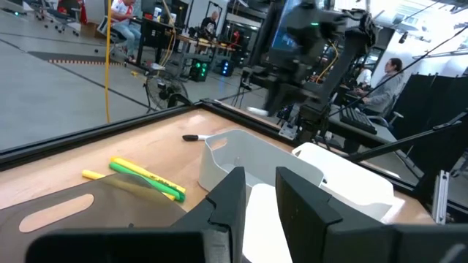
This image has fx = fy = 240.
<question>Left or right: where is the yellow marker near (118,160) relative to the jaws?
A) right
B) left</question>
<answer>B</answer>
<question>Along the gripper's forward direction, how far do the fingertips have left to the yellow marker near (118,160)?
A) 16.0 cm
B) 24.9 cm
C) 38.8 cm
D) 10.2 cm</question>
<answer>B</answer>
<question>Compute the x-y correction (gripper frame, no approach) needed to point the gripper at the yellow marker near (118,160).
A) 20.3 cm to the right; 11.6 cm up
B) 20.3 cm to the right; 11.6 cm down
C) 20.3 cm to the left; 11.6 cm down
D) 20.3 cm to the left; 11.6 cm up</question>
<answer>C</answer>
